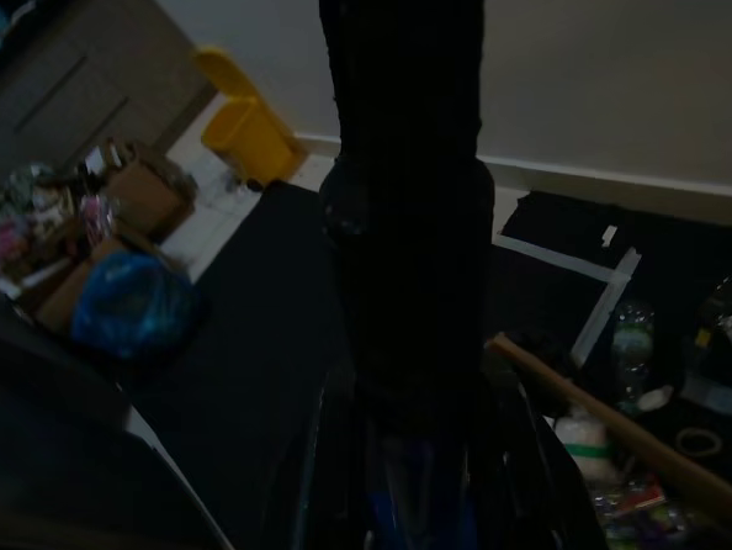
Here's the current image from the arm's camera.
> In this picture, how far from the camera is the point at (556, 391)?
It's about 79.2 centimeters away.
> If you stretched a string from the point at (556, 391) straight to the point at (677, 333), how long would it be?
They're about 27.7 centimeters apart.
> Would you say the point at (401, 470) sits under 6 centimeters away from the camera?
nope
